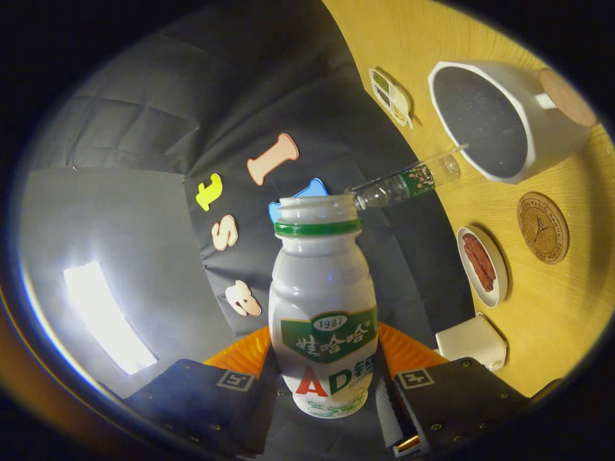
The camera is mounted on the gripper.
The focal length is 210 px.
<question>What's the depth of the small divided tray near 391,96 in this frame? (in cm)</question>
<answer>The depth is 30.9 cm.</answer>
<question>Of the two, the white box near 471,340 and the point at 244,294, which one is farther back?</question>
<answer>My answer is the point at 244,294.</answer>
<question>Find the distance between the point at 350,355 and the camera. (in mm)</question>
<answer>Roughly 85 mm from the viewpoint.</answer>
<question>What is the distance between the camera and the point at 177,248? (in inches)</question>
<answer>I'd say 48.0 in.</answer>
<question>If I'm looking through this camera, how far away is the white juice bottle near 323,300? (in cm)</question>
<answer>8.3 cm, roughly.</answer>
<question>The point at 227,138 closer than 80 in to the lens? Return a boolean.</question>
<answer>true</answer>
